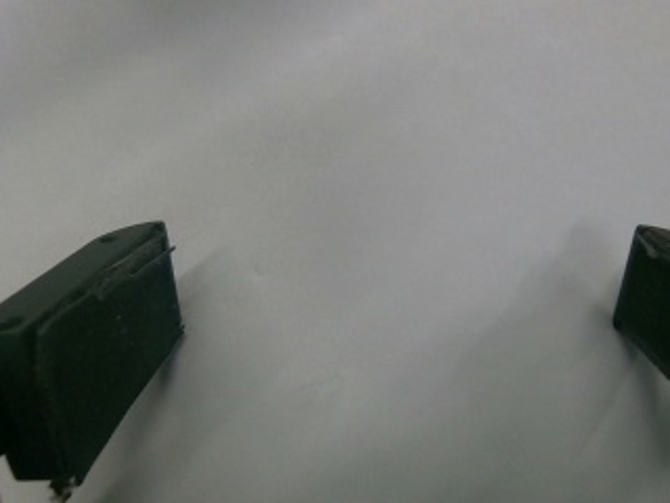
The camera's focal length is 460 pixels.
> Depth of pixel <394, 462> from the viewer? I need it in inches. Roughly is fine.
3
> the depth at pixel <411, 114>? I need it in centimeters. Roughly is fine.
12
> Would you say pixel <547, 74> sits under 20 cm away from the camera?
Yes.
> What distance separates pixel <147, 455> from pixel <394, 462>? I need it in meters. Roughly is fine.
0.05
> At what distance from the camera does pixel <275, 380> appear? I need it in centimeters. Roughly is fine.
9
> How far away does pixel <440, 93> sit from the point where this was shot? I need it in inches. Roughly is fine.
5
